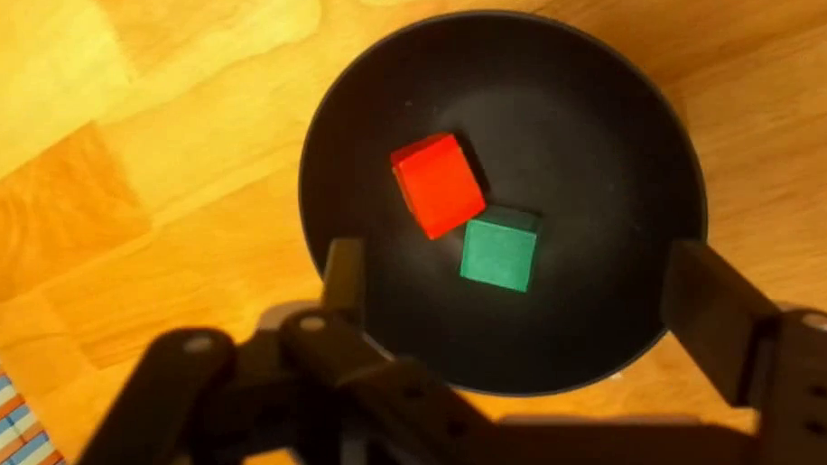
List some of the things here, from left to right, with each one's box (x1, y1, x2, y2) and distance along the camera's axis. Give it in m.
- black bowl: [300, 12, 706, 395], 0.315 m
- red cube: [391, 134, 486, 239], 0.320 m
- green cube: [460, 207, 538, 293], 0.328 m

